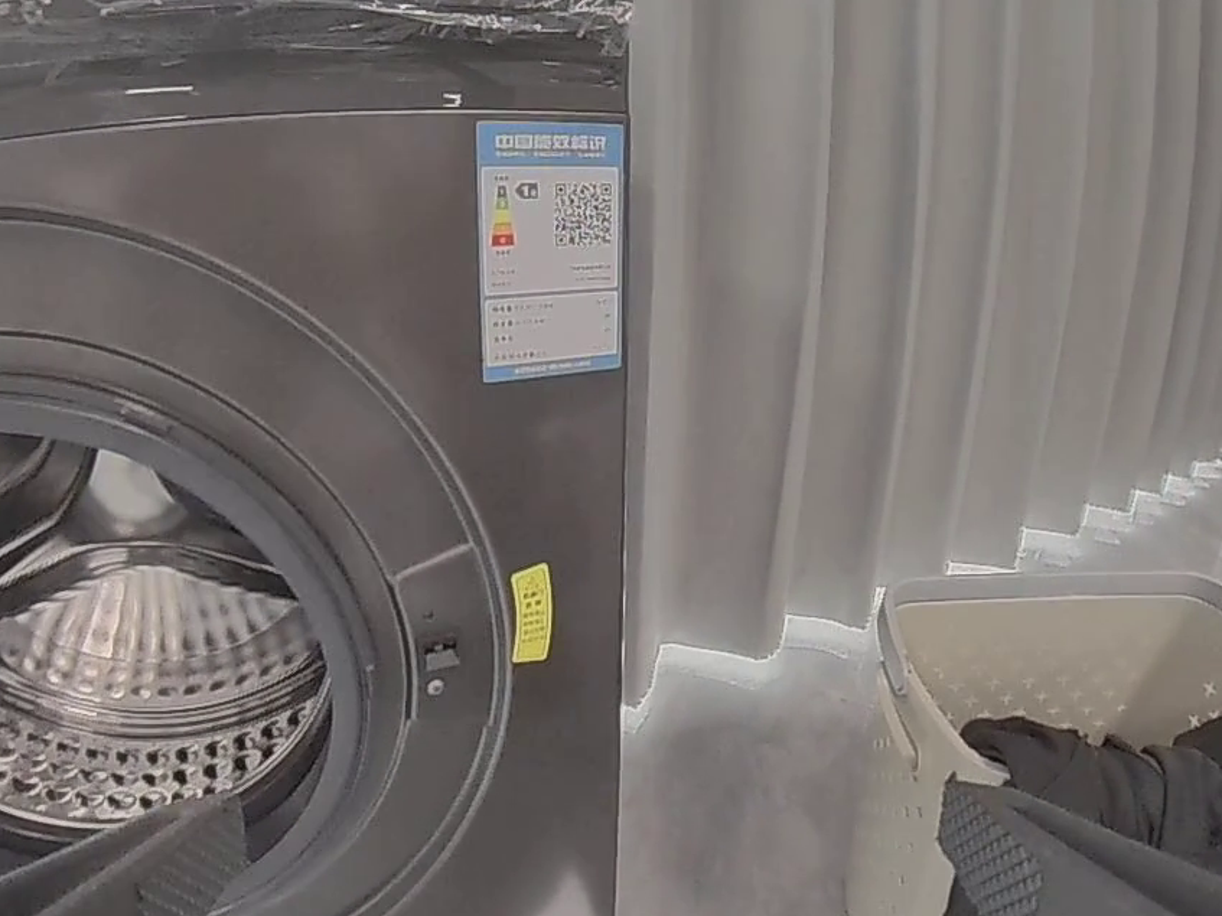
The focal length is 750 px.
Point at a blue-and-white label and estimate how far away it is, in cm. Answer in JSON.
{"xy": [547, 248], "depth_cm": 31.2}
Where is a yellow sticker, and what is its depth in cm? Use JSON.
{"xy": [528, 612], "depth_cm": 36.2}
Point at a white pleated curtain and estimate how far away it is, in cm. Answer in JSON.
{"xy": [924, 39], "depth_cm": 83.4}
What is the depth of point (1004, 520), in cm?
123.9
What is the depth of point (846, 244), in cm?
94.7
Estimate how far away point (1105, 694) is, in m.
0.639
